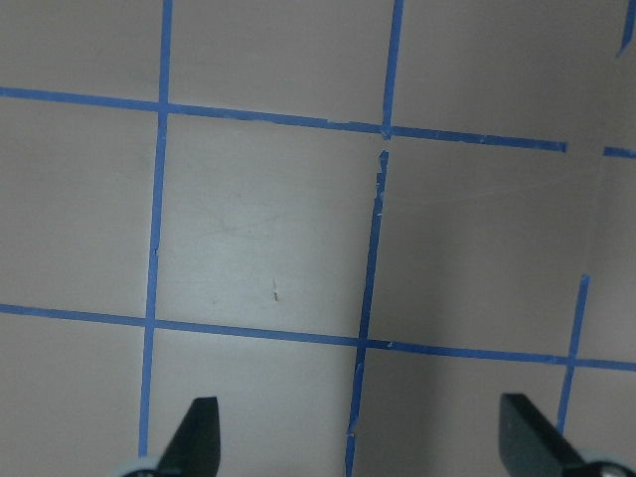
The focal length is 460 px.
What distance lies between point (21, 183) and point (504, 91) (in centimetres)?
52.5

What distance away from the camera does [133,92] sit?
484 mm

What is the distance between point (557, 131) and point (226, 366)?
1.458 ft

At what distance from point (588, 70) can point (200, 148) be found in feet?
1.370

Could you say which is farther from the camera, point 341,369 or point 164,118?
point 341,369

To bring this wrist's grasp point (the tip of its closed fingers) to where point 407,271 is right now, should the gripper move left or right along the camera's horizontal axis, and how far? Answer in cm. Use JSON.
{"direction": "right", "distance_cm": 8.4}

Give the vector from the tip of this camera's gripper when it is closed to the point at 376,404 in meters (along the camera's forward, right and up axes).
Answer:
(0.369, 0.051, -0.132)

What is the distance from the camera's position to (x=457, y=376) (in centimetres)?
52.5

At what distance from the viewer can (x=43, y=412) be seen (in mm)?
530

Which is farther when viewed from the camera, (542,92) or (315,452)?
(315,452)

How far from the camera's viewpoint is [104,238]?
1.654 ft

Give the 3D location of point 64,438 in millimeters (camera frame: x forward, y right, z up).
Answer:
(534, -298, -231)

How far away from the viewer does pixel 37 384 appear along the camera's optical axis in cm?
52.5

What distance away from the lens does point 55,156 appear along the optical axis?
492mm

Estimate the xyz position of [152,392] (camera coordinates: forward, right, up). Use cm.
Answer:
(52.7, -19.2, -17.4)

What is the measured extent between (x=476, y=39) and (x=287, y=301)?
34.3 cm

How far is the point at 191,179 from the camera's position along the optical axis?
0.496 metres

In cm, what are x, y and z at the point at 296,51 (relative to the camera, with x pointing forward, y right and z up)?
(47.9, -2.5, 19.7)

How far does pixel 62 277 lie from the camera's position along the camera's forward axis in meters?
0.509

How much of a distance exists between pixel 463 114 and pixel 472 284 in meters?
0.184

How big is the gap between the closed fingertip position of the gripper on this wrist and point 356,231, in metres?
0.351

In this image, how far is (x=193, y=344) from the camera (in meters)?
0.520

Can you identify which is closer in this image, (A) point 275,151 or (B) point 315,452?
(A) point 275,151

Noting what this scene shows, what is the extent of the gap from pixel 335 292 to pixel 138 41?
337 millimetres

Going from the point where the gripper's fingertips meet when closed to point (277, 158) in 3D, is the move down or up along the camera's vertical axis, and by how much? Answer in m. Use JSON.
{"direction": "up", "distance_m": 0.145}
